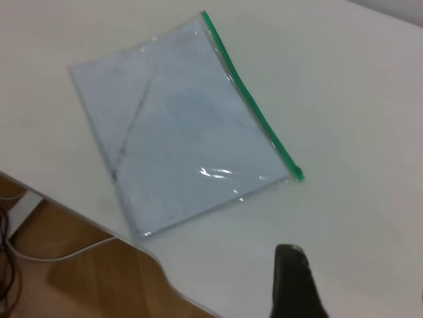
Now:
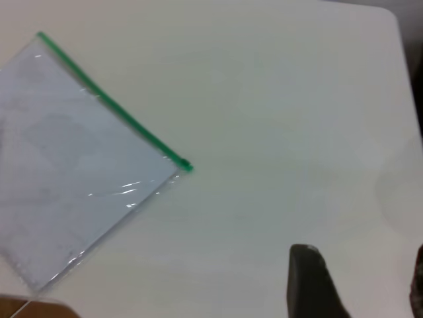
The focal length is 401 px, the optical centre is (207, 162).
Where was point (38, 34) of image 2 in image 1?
[202, 13]
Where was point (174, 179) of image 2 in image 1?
[284, 182]
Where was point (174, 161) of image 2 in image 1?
[288, 166]
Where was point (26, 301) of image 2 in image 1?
[126, 243]
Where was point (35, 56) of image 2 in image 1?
[193, 32]
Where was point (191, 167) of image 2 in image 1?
[302, 177]
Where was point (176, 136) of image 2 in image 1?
[297, 142]
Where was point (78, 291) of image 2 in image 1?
[170, 251]
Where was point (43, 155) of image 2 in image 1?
[174, 122]
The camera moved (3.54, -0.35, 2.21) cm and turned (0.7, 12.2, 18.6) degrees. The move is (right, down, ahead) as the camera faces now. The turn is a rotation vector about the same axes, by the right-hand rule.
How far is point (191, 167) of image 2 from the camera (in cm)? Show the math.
In image 1: (302, 177)
Lens distortion: small
With the camera's turn undone = (302, 177) rotated by (-0.7, -12.2, -18.6) degrees = (217, 165)
Shift in x = 217 - 191 = 26 px
Pixels from centre = 217 - 207 = 10 px
Depth = (focal length · move right - pixels from centre · move ahead) / shift = (401 · 3.54 - 10 · 2.21) / 26 = (1419.54 - 22.1) / 26 = 1397.44 / 26 = 53.7 cm
